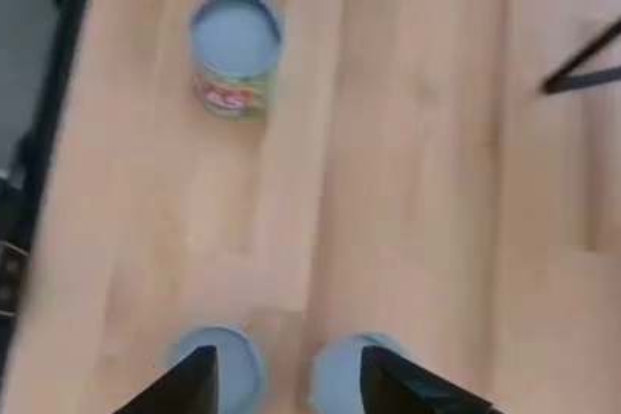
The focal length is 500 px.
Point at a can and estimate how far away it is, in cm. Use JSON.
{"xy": [233, 29], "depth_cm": 33.0}
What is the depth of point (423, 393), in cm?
8.0
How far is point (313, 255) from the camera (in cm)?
36.3
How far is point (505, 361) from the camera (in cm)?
36.2
